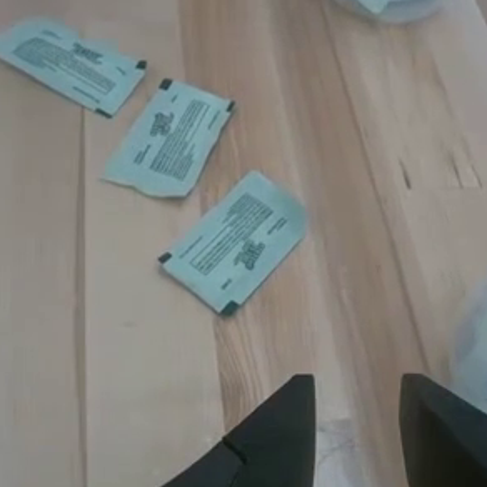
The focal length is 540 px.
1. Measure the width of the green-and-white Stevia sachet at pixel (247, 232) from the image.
Best guess: 3.6 centimeters.
